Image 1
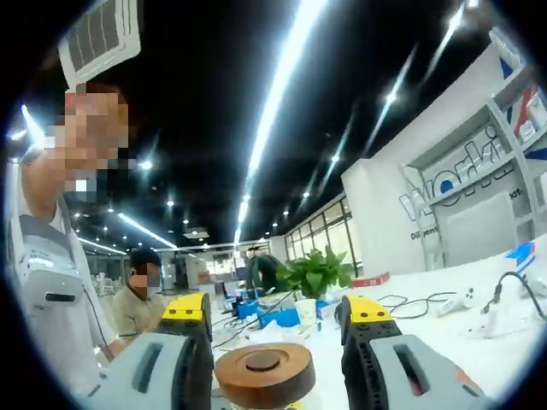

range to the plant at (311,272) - 0.77 metres
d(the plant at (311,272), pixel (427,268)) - 1.75 metres
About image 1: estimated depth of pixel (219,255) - 5.00 metres
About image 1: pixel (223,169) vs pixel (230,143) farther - pixel (223,169)
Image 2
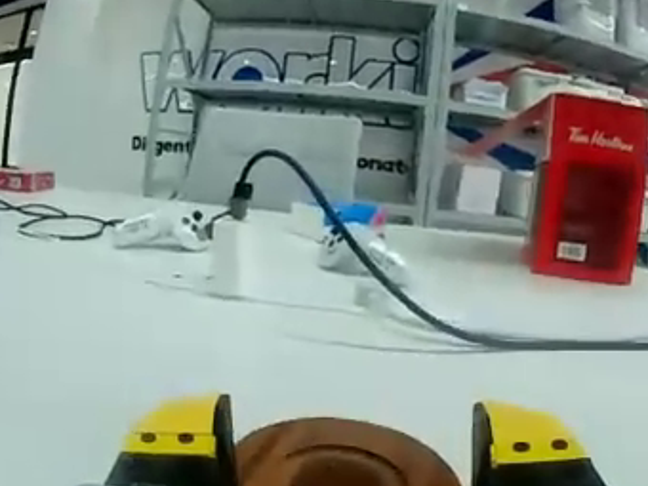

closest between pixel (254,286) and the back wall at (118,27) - pixel (254,286)
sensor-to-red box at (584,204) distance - 0.48 metres
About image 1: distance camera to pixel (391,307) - 0.50 metres
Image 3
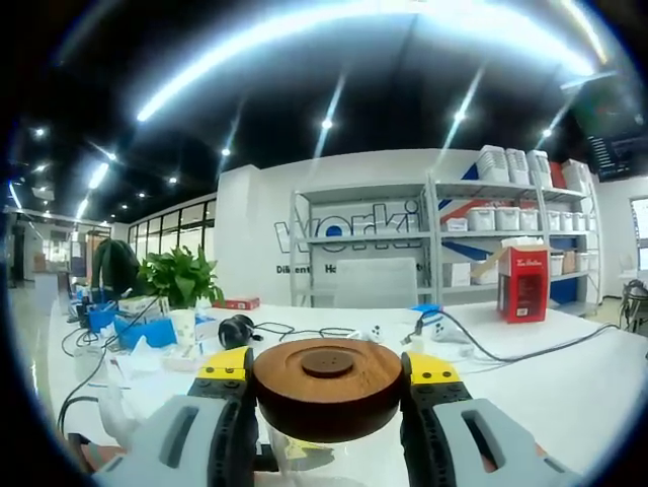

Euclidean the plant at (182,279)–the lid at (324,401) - 0.69 metres
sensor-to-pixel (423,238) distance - 2.08 metres
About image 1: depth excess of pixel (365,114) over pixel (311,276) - 1.49 metres
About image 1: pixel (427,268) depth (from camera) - 1.50 metres
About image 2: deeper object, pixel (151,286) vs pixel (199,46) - pixel (199,46)
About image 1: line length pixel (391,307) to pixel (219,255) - 5.13 metres
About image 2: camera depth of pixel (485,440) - 0.08 metres
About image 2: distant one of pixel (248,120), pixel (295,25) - pixel (295,25)
